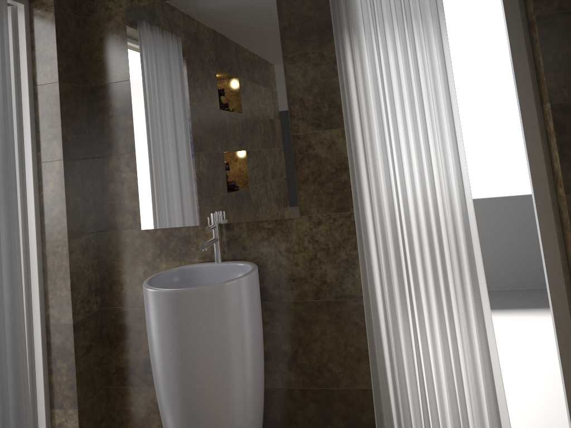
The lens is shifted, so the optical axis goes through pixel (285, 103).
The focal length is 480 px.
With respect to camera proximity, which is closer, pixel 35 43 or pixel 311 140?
pixel 311 140

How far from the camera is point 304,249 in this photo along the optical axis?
2082mm

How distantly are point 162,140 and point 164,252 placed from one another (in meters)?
0.52

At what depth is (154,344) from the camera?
178cm

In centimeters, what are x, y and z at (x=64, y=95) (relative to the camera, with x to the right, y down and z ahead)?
(-103, -4, 224)

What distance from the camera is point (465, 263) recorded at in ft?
6.28

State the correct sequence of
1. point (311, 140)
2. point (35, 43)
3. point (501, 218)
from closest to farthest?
point (311, 140)
point (35, 43)
point (501, 218)

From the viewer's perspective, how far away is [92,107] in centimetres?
239

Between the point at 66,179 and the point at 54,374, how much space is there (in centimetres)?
84

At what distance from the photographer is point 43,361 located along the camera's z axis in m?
2.10

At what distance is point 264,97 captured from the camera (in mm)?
2172

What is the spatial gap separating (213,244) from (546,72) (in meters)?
1.54

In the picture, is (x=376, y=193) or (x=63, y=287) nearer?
(x=376, y=193)

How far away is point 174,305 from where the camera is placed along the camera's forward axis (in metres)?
1.73

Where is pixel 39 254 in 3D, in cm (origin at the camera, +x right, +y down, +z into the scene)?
(-110, 68, 215)

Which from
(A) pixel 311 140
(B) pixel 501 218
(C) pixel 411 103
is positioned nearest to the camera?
(C) pixel 411 103

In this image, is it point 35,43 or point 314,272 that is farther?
point 35,43

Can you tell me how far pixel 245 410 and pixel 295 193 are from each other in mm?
830

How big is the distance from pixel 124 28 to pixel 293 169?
110 cm

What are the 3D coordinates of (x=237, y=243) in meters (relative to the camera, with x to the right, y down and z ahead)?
(-0.22, 0.63, 2.16)

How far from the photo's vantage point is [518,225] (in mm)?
4220

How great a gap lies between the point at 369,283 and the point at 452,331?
0.36m

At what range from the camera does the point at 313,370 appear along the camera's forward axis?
203cm
